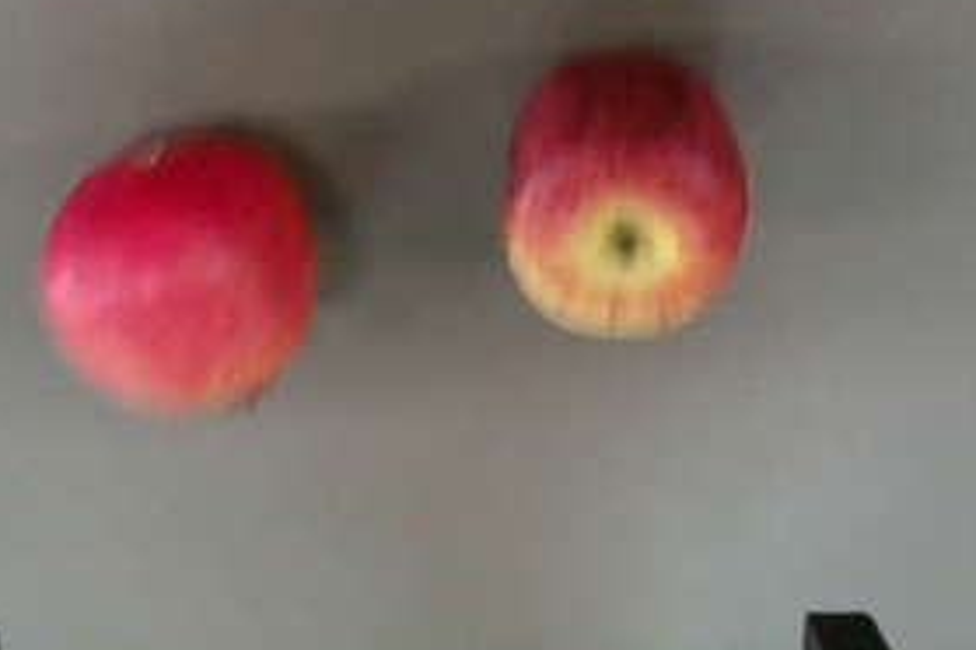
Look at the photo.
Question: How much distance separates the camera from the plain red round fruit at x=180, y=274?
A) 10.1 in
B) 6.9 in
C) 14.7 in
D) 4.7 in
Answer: C

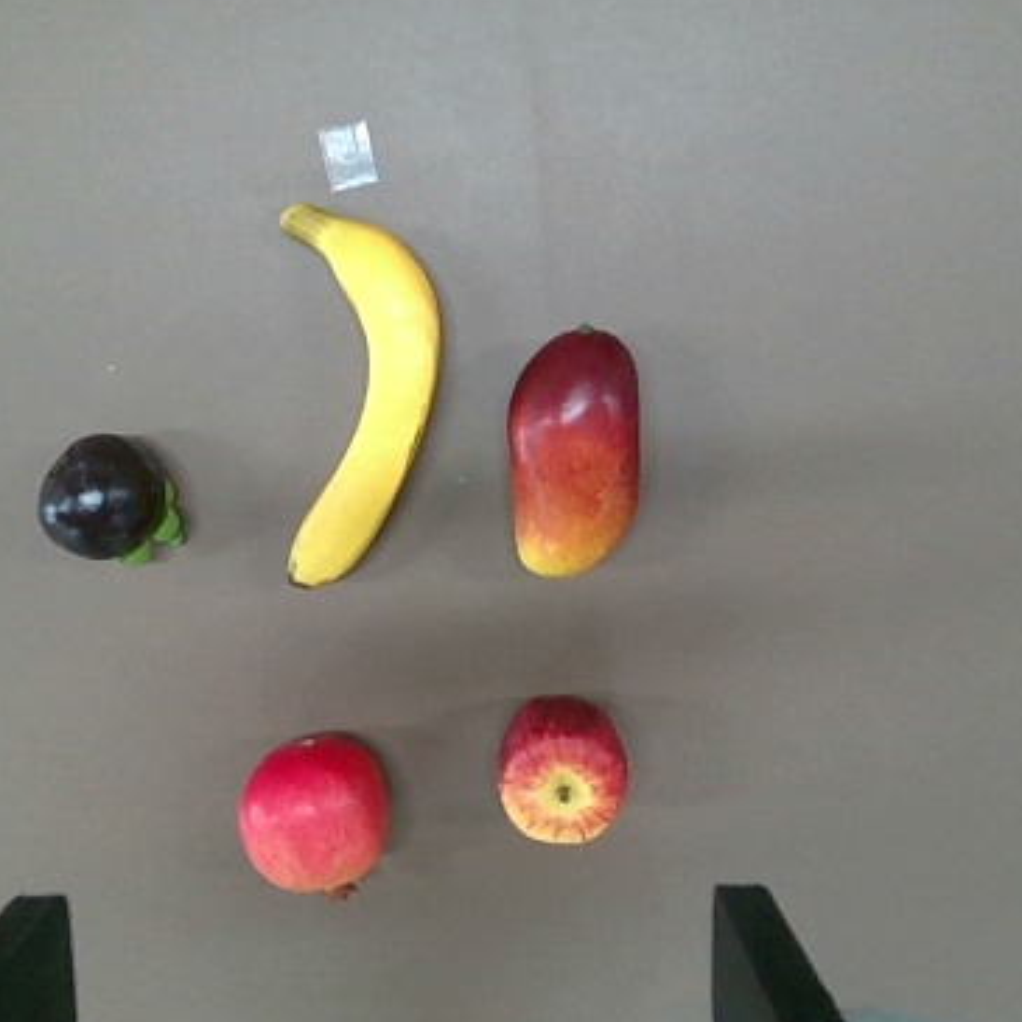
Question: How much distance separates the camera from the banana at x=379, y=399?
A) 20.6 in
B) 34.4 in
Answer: A

